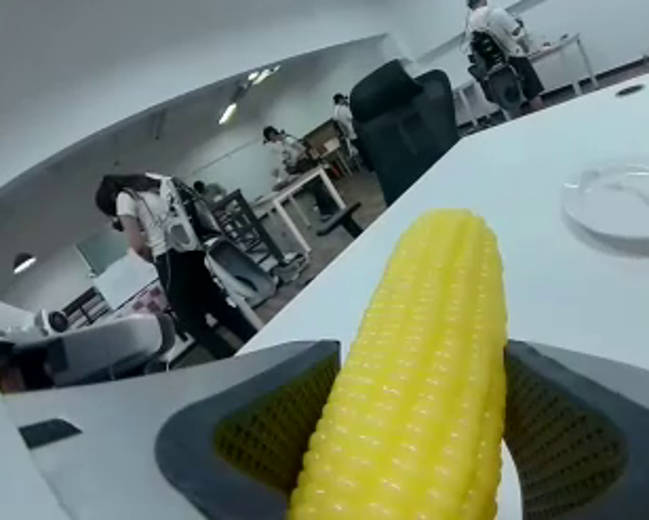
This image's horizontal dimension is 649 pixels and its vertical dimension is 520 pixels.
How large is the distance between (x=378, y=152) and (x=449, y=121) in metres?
0.365

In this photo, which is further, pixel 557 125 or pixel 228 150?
pixel 228 150

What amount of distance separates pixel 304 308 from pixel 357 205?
2.995 feet

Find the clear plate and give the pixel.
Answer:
[639, 201]

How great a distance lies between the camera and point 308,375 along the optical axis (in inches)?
3.48

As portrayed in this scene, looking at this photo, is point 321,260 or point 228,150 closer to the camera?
point 321,260

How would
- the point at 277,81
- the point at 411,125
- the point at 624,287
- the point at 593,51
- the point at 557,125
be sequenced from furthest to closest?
the point at 277,81 → the point at 593,51 → the point at 411,125 → the point at 557,125 → the point at 624,287

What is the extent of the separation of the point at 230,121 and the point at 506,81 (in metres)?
5.202

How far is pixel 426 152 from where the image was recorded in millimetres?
1169

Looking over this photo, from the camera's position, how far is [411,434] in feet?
0.249

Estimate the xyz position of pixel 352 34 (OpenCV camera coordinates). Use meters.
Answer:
(0.271, -3.496, 4.255)

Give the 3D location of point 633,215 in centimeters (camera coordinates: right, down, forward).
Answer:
(26.2, -2.5, 19.2)

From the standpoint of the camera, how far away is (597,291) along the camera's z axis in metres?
0.187

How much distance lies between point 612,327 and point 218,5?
4.682 metres

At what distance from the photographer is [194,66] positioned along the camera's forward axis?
3291 millimetres

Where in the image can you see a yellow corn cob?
(401, 451)

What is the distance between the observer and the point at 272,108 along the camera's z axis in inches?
234.71

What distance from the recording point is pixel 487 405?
0.078 meters

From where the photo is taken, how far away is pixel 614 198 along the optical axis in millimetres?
224
